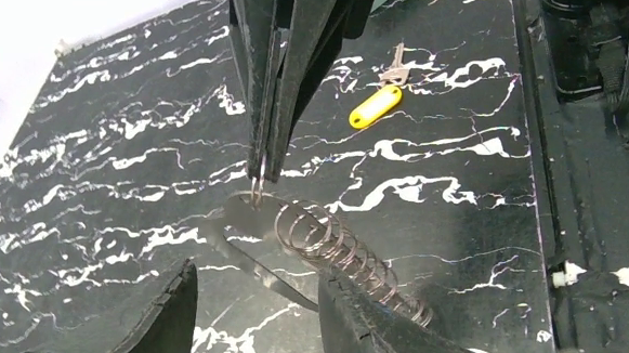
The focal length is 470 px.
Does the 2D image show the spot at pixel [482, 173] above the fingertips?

yes

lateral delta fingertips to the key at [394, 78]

right by 11.6 centimeters

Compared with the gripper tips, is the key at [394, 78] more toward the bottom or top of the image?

top

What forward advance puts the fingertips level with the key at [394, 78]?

about 26.6 centimeters

